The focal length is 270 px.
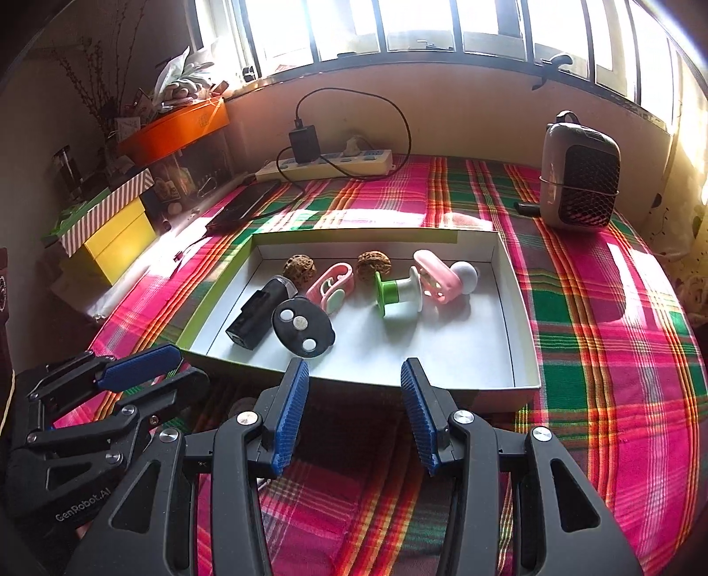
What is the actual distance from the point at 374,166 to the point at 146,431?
43.9 cm

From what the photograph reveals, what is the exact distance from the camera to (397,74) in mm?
372

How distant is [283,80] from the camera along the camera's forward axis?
42.9 cm

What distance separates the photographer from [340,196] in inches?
14.64

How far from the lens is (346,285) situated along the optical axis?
0.222 meters

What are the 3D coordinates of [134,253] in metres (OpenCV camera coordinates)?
(-0.404, -0.081, 0.383)

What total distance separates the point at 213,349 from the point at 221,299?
0.150 ft

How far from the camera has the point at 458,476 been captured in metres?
0.061

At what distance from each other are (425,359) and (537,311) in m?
0.109

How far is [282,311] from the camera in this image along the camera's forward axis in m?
0.191

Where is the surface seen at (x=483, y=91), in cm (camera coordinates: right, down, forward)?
(23.7, -37.1, 34.4)

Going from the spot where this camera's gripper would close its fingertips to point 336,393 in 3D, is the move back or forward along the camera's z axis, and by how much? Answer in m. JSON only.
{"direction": "forward", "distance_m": 0.022}

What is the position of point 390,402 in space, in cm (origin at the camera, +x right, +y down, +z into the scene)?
(2.2, 6.0, 14.7)

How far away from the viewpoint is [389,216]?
0.311 meters

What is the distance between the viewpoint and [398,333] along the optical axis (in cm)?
19.6

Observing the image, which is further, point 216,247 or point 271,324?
point 216,247

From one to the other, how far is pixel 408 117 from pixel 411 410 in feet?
1.704

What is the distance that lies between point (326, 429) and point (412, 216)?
0.249m

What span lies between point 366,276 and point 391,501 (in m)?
0.167

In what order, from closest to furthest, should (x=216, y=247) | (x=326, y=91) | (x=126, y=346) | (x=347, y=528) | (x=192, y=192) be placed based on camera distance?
(x=347, y=528) < (x=126, y=346) < (x=216, y=247) < (x=326, y=91) < (x=192, y=192)

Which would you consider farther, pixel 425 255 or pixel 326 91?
pixel 326 91

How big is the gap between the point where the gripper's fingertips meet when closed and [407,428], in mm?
56

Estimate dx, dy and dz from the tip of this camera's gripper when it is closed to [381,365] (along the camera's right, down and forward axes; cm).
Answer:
(1.9, 1.0, 5.0)

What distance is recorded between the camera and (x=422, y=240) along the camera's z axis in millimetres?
232

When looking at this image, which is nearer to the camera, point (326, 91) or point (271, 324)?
point (271, 324)

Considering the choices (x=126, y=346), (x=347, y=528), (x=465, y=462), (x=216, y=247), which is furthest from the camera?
(x=216, y=247)

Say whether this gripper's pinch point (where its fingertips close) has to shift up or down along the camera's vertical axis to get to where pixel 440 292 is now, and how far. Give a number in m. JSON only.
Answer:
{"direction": "up", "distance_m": 0.040}
